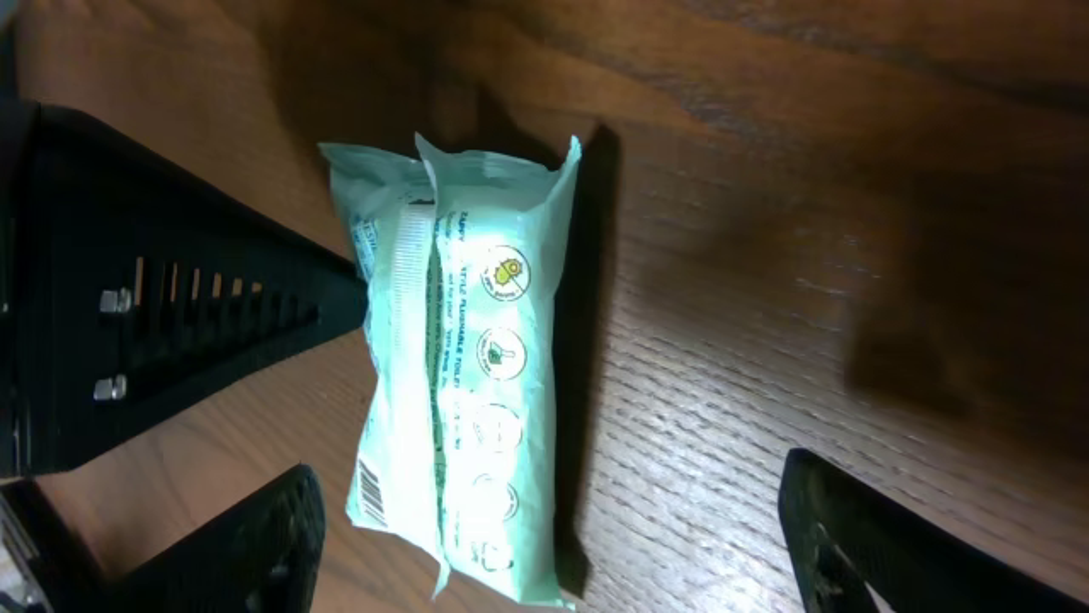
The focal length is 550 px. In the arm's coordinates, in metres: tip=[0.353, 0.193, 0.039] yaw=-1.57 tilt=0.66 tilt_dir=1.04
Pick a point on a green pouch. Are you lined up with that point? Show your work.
Green pouch: at (455, 218)
Where the gripper would land if lowered straight down: (652, 427)
Offset right in the image ≈ -0.037 m
Offset up in the image ≈ 0.051 m
Image right, in the arm's axes = (cos(yaw), sin(yaw)) = (cos(-1.57), sin(-1.57)) = (0.001, -1.000)
Image up, in the arm's axes = (-sin(yaw), cos(yaw)) = (1.000, 0.001)
Move = offset right × image right + offset up × image up = -0.037 × (0.001, -1.000) + 0.051 × (1.000, 0.001) = (0.051, 0.037) m
Target = tip + move = (0.353, 0.193) + (0.051, 0.037) = (0.404, 0.230) m
Length of the move = √(0.051² + 0.037²) = 0.063 m
Lined up (within 0.02 m)? 0.063 ≥ 0.02, so no
